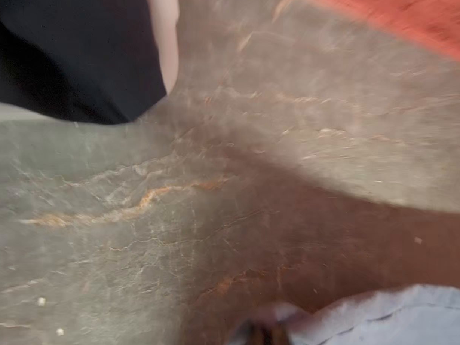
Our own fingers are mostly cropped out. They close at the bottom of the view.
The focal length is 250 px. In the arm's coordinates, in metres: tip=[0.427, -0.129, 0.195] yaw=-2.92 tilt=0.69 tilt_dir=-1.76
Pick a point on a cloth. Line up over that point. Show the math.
Cloth: at (40, 41)
Spot straight below the gripper: (211, 273)
Offset right in the picture ≈ -0.102 m
Offset up in the picture ≈ 0.125 m
Picture right, in the arm's axes = (cos(yaw), sin(yaw)) = (cos(-2.92), sin(-2.92)) = (-0.976, -0.220)
Picture up, in the arm's axes = (-sin(yaw), cos(yaw)) = (0.220, -0.976)
Move = offset right * picture right + offset up * picture up = -0.102 * (-0.976, -0.220) + 0.125 * (0.220, -0.976) = (0.127, -0.100) m
Goal = tip + move = (0.427, -0.129) + (0.127, -0.100) = (0.554, -0.229) m
Distance to move = sqrt(0.127^2 + (-0.100)^2) = 0.162 m
Already lined up (within 0.02 m)? 0.162 >= 0.02, so no
